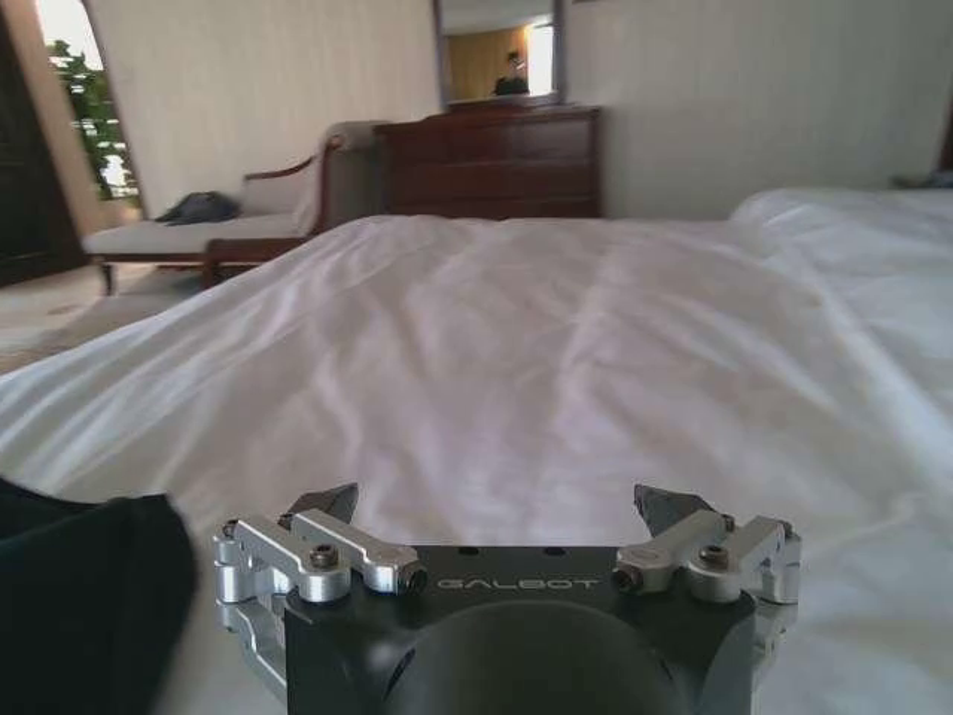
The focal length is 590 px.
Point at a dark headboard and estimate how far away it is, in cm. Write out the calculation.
Location: (521, 163)
Edges: (385, 165), (598, 161)
Size in pixels = √((598 − 385)² + (165 − 161)²) = 213 px
True size ≈ 109.1 cm
Distance = focal length × true size / size in pixels = 590 × 109.1 / 213 = 302.2 cm
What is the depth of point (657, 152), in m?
3.091
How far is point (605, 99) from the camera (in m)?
3.062
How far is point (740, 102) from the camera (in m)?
2.894
